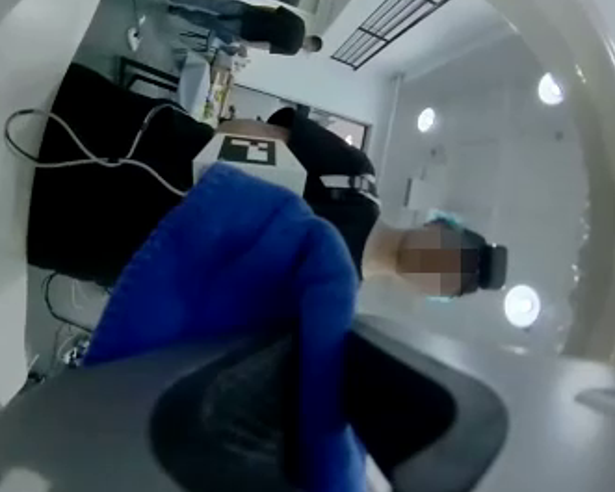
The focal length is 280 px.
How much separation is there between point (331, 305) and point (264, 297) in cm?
2.5

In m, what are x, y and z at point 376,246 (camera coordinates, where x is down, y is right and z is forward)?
(0.003, 0.145, 0.591)

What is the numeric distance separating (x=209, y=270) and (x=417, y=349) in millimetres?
74

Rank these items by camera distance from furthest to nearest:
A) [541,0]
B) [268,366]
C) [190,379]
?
1. [541,0]
2. [268,366]
3. [190,379]

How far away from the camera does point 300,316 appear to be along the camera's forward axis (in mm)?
104

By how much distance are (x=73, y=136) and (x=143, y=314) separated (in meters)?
0.447

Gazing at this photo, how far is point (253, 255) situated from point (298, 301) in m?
0.023

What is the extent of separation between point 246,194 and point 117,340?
0.234 feet

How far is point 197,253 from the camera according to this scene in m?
0.101

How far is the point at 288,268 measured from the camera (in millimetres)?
105

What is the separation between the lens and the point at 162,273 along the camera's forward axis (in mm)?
99

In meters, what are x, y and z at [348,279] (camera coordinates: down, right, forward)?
(0.012, 0.015, 0.104)

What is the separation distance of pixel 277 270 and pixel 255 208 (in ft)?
0.079

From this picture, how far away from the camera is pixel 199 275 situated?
4.03 inches

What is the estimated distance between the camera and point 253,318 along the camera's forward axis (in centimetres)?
10.7

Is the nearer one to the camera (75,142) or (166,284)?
(166,284)

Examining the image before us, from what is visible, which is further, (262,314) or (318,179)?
(318,179)

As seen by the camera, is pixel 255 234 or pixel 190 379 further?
pixel 255 234

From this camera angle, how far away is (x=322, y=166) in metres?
0.506

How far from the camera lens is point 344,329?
3.84 inches

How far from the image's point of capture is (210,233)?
0.332ft

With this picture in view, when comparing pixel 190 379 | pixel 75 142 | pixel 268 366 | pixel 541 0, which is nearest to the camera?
pixel 190 379

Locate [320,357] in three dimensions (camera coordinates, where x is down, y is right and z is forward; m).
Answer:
(0.038, 0.004, 0.096)
